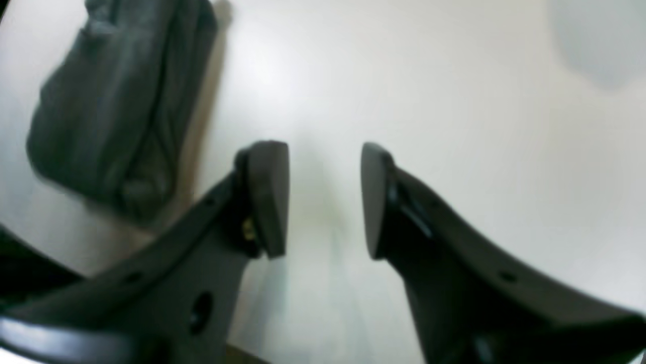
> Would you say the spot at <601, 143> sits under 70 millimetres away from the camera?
no
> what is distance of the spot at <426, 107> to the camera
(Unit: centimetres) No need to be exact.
19 centimetres
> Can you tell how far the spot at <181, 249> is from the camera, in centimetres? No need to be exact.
6 centimetres
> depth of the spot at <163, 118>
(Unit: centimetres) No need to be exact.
26 centimetres
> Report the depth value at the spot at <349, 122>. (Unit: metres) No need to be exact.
0.21 metres
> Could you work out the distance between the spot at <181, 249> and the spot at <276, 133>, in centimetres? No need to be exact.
17 centimetres
